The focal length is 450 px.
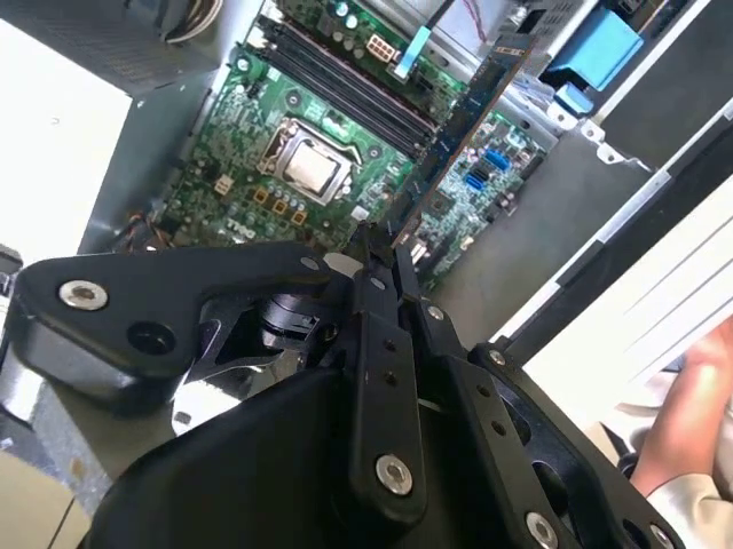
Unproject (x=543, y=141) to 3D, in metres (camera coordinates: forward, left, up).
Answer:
(0.373, -0.148, 0.110)

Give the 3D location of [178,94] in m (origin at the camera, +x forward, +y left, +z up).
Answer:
(0.282, 0.117, 0.112)

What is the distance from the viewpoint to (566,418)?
0.102 metres

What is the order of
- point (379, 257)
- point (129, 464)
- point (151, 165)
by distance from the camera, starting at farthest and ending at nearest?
1. point (151, 165)
2. point (379, 257)
3. point (129, 464)

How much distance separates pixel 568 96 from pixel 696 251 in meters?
0.325

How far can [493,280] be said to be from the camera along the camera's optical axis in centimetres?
35.5

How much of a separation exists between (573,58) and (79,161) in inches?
9.74

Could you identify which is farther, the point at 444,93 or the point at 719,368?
the point at 719,368

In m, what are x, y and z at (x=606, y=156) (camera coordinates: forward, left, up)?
(0.228, -0.122, 0.060)

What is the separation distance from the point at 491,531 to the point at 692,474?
2.525 feet

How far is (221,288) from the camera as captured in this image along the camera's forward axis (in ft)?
0.282

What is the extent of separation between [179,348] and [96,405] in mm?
13

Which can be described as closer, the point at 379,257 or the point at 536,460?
the point at 536,460

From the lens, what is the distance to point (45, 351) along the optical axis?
0.207 ft

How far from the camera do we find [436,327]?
117 millimetres

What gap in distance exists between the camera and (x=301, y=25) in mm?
316

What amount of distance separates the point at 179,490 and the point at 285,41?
0.334m

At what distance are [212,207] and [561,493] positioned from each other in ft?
1.203

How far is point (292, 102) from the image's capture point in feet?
1.154

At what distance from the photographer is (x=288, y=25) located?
30.8 cm

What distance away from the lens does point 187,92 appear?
0.979ft

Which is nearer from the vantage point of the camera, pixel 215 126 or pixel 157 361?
pixel 157 361

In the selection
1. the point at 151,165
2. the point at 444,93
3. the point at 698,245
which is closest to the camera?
the point at 151,165
